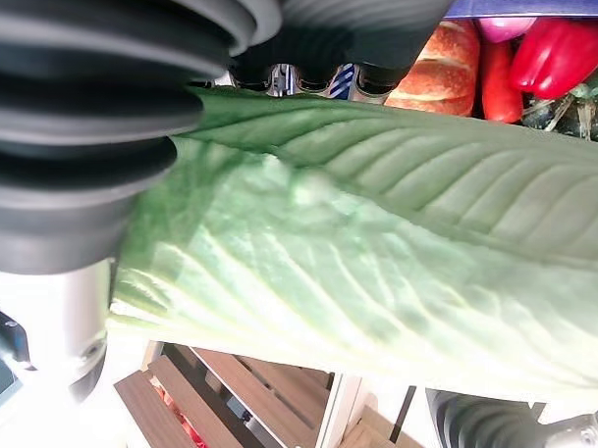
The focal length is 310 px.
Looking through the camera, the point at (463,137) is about 7.3 cm away.
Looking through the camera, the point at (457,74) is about 37.3 cm away.
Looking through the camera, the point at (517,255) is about 6.3 cm away.
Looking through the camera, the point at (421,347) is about 6.8 cm away.
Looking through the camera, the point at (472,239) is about 6.5 cm away.
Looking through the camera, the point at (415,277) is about 6.5 cm away.
